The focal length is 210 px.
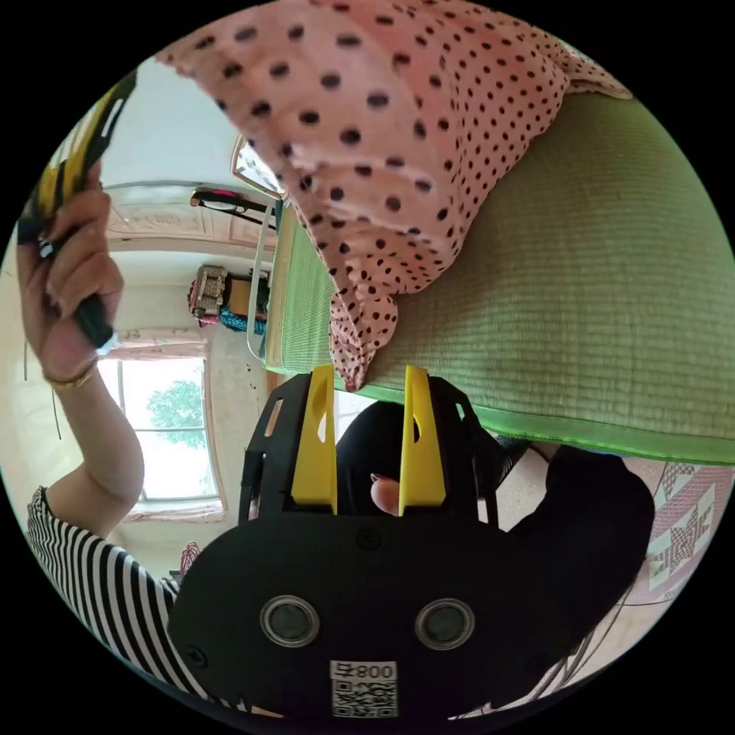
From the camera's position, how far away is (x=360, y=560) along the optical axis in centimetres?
3.9

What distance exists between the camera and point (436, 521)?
4.7 centimetres

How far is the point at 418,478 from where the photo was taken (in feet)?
0.213
